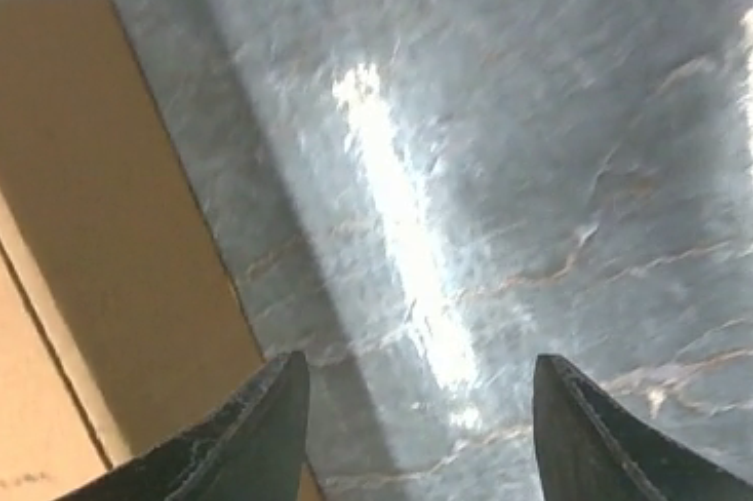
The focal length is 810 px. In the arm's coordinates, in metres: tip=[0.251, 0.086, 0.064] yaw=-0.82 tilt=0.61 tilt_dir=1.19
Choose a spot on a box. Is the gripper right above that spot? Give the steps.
Box: at (11, 311)
Where the gripper would land: (481, 278)
Offset right in the picture ≈ -0.082 m
Offset up in the picture ≈ 0.007 m, after correcting for the viewing angle (in raw pixels, the point is below the landing spot)
Picture right, in the arm's axes = (cos(yaw), sin(yaw)) = (cos(-0.82), sin(-0.82)) = (0.682, -0.731)
Picture up, in the arm's axes = (-sin(yaw), cos(yaw)) = (0.731, 0.682)
Move = offset right × picture right + offset up × picture up = -0.082 × (0.682, -0.731) + 0.007 × (0.731, 0.682) = (-0.051, 0.065) m
Goal = tip + move = (0.251, 0.086) + (-0.051, 0.065) = (0.200, 0.151) m
Length of the move = √((-0.051)² + 0.065²) = 0.083 m
Lined up (within 0.02 m)? 0.083 ≥ 0.02, so no
